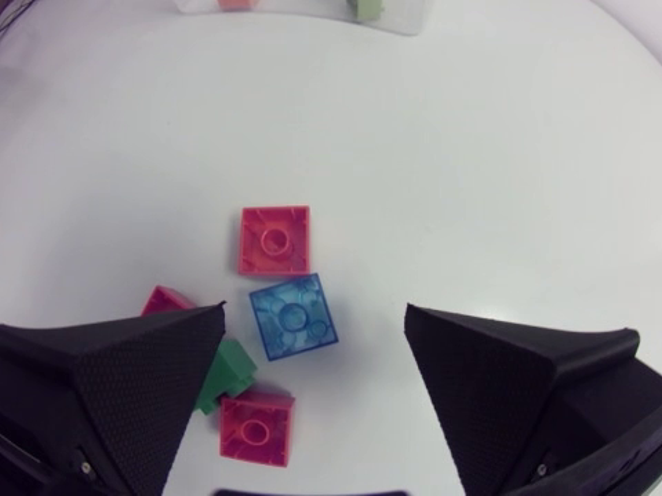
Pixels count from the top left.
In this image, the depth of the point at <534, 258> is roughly 16 cm.
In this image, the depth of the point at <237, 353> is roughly 13 cm.
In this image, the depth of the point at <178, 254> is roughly 16 cm.
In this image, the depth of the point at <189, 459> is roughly 13 cm.
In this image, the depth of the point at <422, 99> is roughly 18 cm.
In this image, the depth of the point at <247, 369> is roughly 13 cm.
